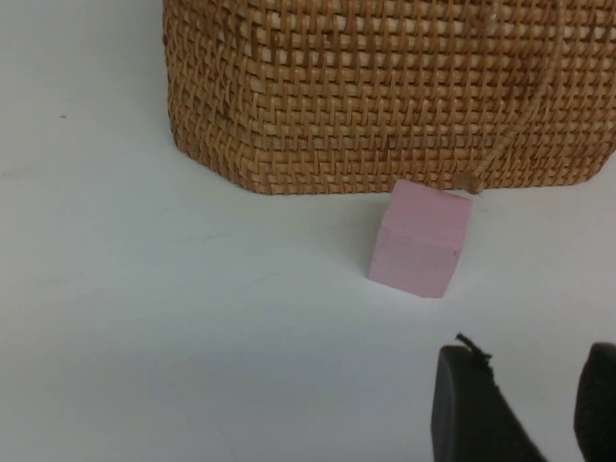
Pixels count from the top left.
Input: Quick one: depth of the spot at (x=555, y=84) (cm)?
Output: I'd say 28.1 centimeters.
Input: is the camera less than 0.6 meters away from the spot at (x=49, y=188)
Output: Yes
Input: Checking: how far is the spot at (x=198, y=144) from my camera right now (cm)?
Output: Looks like 30.3 centimeters.
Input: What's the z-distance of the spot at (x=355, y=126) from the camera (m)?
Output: 0.277 meters or so.
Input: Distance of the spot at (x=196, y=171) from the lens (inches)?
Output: About 12.3 inches from the camera.
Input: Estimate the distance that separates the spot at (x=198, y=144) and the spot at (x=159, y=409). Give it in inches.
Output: Straight line: 5.5 inches.
